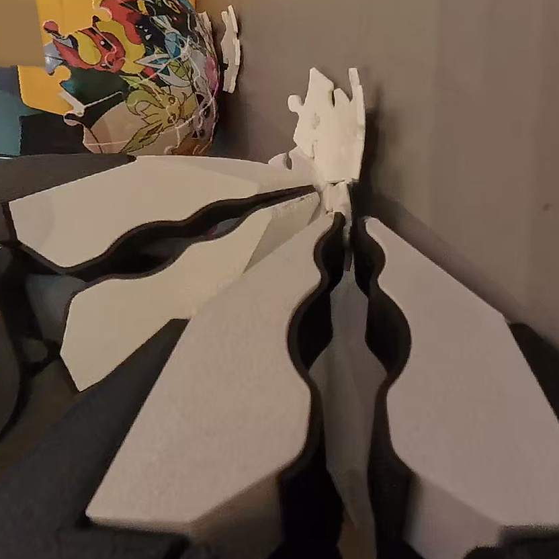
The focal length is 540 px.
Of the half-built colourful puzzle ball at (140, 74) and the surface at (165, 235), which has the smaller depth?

The surface at (165, 235).

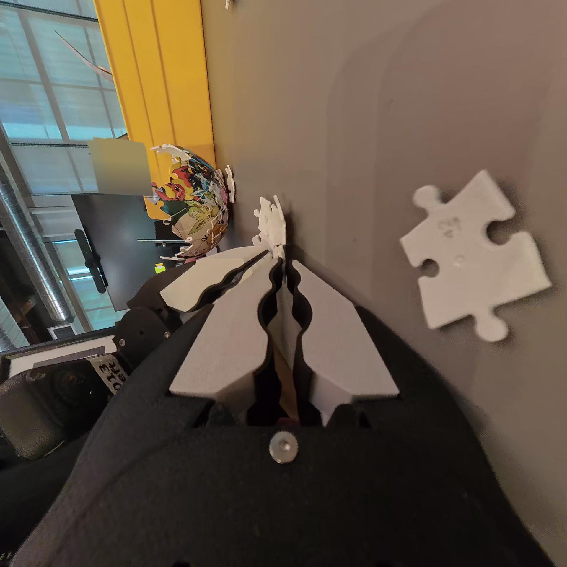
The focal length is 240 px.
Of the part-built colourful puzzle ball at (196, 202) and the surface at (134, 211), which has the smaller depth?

The part-built colourful puzzle ball at (196, 202).

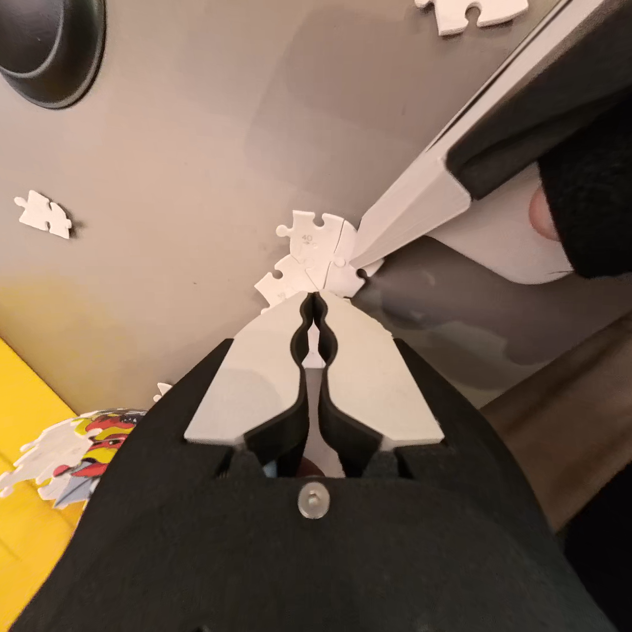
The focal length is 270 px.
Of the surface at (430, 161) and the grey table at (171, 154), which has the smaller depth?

The surface at (430, 161).

